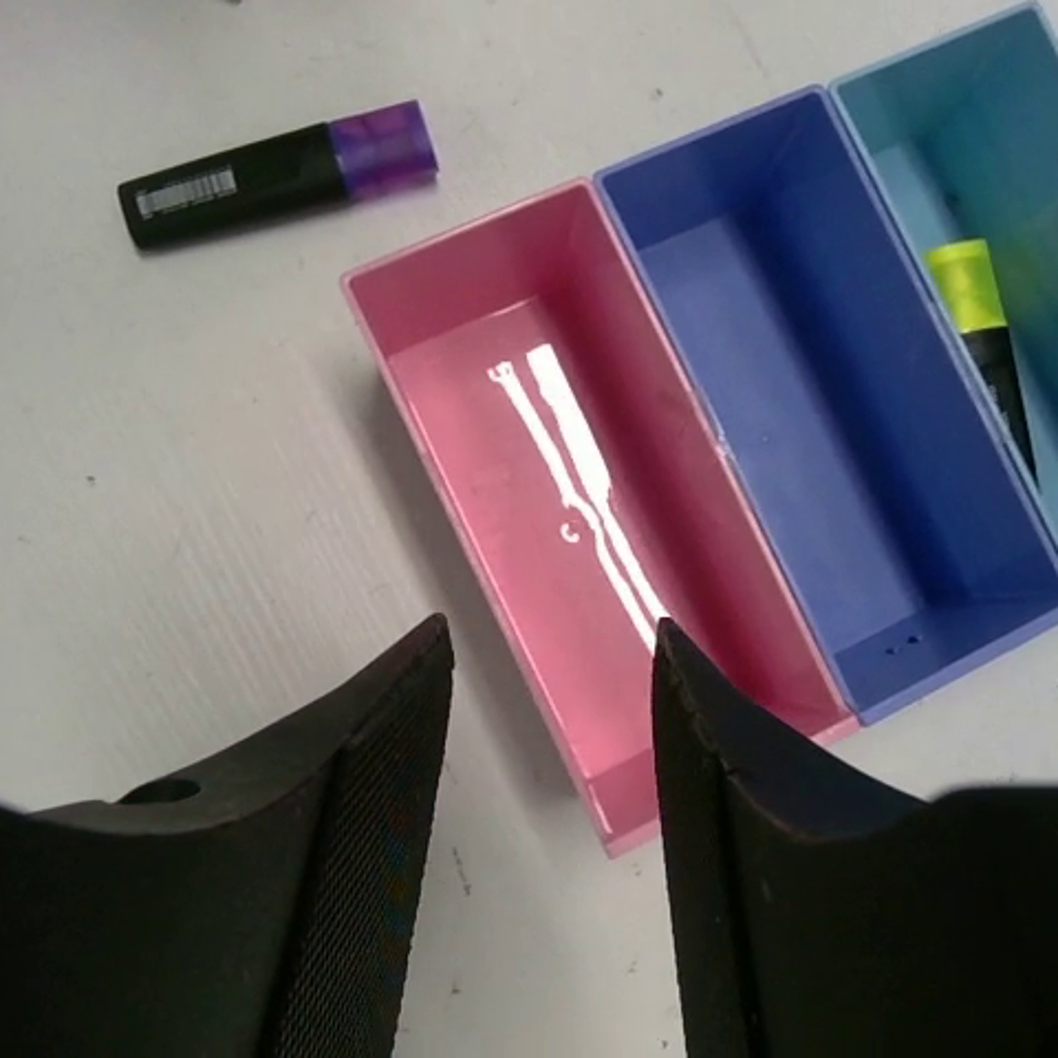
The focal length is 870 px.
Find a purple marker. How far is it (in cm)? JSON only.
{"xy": [353, 159], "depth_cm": 28.8}
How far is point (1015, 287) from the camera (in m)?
0.310
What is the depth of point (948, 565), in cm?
29.1
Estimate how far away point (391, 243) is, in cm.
30.2
